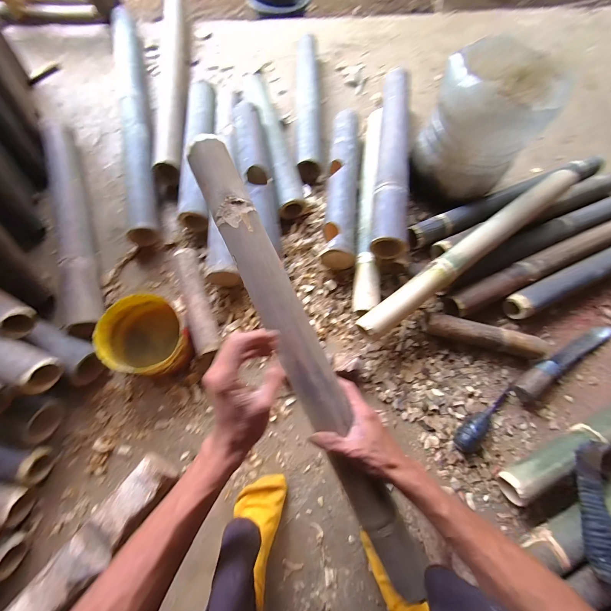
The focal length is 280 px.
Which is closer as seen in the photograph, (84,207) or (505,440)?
(505,440)

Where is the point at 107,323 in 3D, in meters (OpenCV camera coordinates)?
(-0.370, 0.033, 0.519)

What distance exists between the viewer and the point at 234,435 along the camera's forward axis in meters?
0.27

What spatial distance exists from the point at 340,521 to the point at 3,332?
664 millimetres

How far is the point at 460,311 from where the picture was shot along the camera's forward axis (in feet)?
1.93

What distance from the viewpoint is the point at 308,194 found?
73.6 cm

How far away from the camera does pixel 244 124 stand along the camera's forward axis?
2.207ft

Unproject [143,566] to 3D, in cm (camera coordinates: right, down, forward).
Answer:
(-13.2, 21.2, 22.6)

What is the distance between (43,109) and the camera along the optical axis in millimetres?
778

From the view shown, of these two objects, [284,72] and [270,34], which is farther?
[270,34]

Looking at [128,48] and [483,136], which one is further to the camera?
[128,48]

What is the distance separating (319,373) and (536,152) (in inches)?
40.05

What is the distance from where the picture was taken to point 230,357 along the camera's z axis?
270mm

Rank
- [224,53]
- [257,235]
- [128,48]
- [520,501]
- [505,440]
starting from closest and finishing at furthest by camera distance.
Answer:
1. [257,235]
2. [520,501]
3. [505,440]
4. [128,48]
5. [224,53]

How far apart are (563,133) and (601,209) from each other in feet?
1.31

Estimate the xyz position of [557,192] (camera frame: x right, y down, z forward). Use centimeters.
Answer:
(57.0, -25.6, 62.8)

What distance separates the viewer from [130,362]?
544 millimetres

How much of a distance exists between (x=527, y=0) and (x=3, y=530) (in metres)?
2.93

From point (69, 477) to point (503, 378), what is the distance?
86.5 cm

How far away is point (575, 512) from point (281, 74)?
1.31m

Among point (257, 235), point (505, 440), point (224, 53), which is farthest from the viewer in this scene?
point (224, 53)

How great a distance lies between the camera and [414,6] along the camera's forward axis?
1.44 m

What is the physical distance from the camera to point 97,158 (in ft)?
2.48
